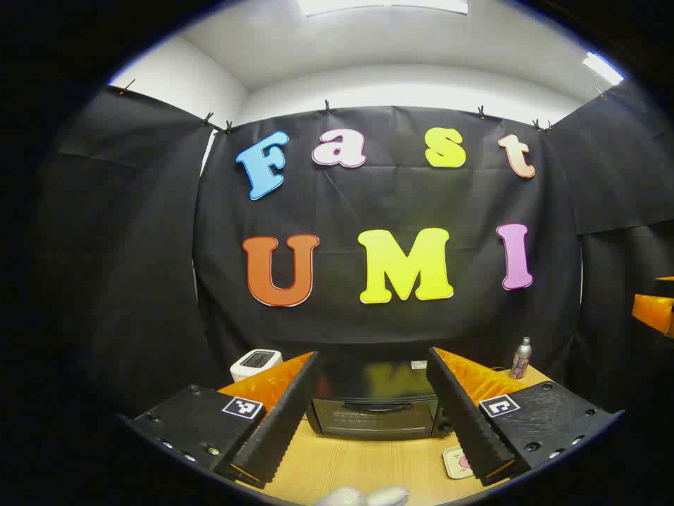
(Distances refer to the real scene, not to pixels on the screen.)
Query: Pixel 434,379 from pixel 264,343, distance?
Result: My estimate is 31.1 in.
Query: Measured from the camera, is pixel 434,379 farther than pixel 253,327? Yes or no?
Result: no
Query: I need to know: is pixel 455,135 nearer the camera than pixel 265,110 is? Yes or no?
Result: yes
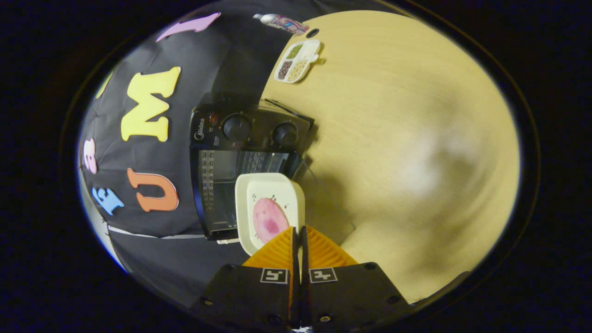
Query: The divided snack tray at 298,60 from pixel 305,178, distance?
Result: My estimate is 12.6 in.
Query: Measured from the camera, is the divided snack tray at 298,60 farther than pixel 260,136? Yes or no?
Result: yes
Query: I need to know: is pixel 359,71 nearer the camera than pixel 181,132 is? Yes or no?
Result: yes
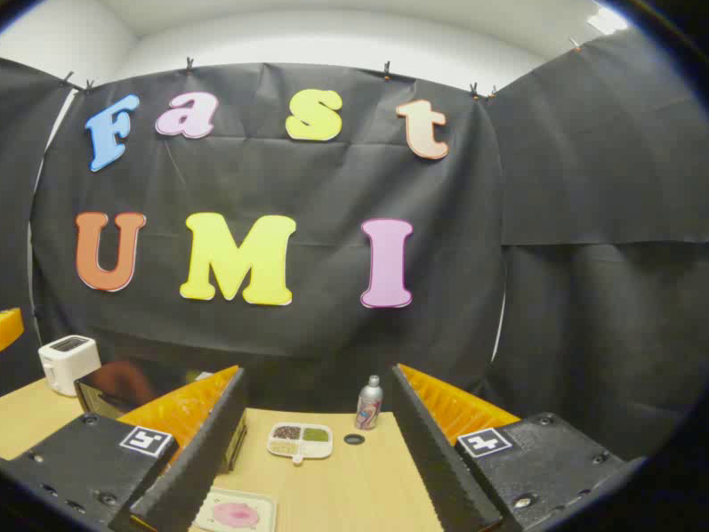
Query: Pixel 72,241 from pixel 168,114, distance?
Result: My estimate is 24.4 in.
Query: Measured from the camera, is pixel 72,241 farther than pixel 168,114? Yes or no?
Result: no
